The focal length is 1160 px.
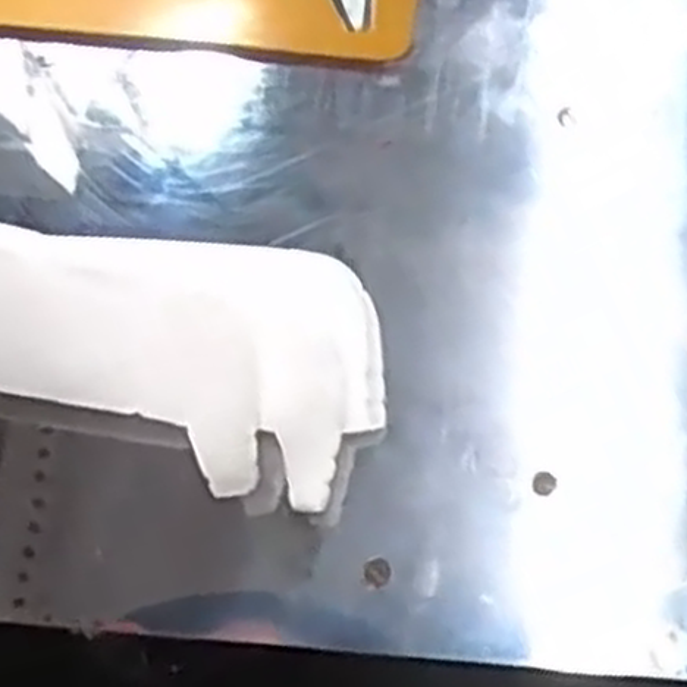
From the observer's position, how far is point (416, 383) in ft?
1.159

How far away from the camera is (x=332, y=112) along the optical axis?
0.378m

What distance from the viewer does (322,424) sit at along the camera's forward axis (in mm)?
331

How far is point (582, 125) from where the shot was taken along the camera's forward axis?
372 millimetres

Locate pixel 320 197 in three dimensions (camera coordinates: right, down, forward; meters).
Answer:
(-0.007, -0.047, 0.374)

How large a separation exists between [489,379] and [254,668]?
10.6cm

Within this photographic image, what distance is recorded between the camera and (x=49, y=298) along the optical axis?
332 millimetres

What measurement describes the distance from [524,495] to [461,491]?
0.019m

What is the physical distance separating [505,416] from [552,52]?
12.6 centimetres

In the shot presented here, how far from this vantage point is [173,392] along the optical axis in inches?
12.85

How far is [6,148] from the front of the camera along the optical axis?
58.3 cm

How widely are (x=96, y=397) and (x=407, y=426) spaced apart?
88 mm

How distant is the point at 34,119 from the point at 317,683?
342 mm

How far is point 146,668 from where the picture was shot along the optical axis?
13.70 inches

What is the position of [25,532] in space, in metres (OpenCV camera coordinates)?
(-0.102, 0.061, 0.407)

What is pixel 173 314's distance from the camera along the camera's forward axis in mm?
326

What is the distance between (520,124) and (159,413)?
148 millimetres

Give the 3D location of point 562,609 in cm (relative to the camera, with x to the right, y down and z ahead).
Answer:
(6.3, 7.6, 33.3)
